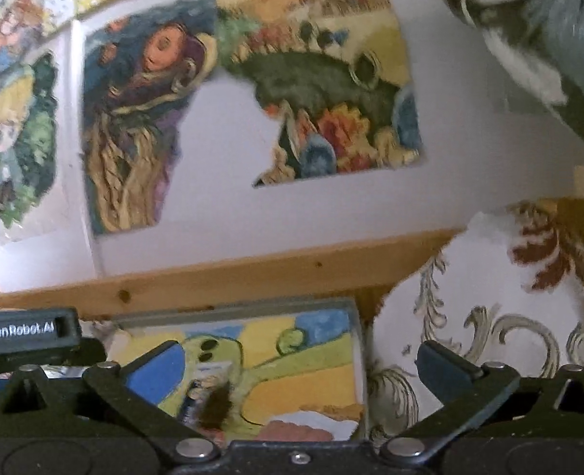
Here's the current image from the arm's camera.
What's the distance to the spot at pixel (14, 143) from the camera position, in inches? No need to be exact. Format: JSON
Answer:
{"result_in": 21}
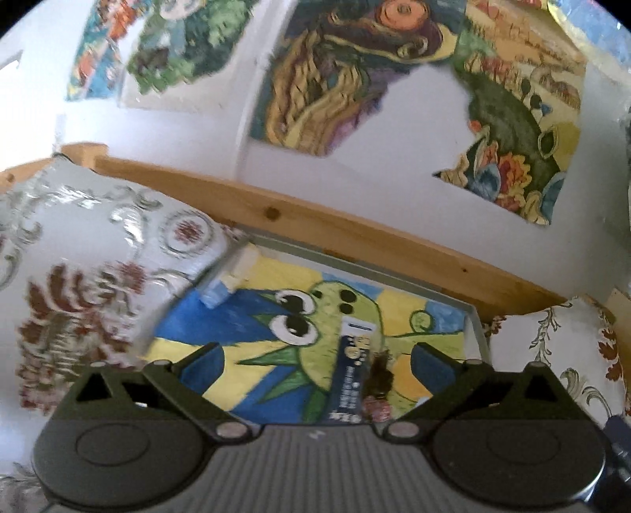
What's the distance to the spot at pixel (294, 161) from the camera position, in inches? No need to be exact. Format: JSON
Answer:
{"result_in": 17}
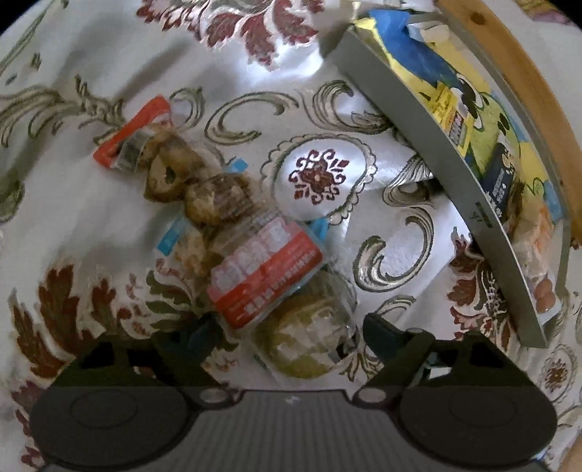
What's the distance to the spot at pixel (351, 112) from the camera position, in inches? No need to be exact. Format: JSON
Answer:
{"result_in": 7}
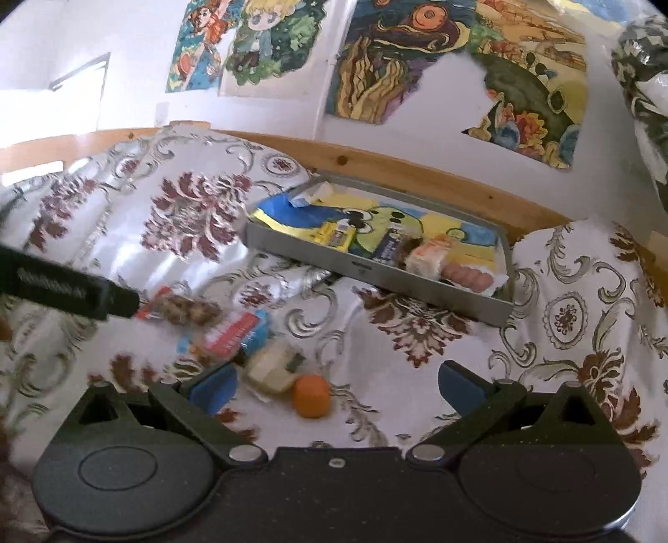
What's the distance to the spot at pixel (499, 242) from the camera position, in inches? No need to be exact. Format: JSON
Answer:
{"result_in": 19}
